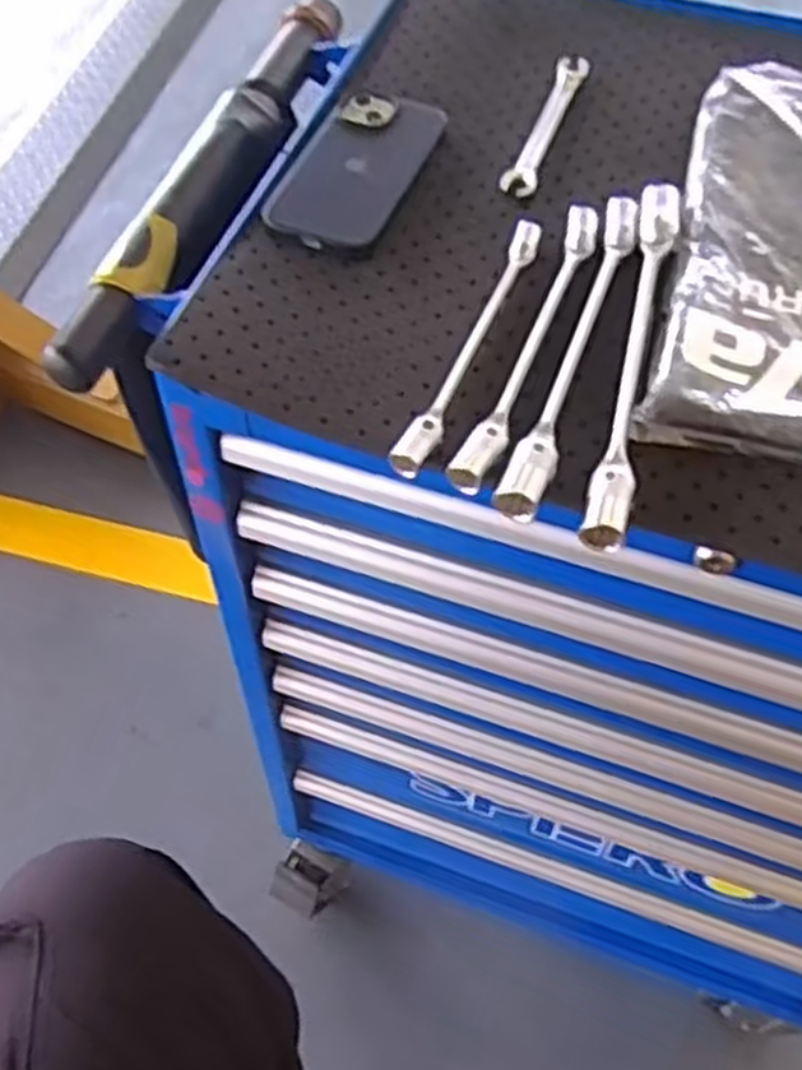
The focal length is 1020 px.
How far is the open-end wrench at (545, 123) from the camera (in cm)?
68.4
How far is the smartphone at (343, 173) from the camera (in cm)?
66.7
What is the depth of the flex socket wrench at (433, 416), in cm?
58.2
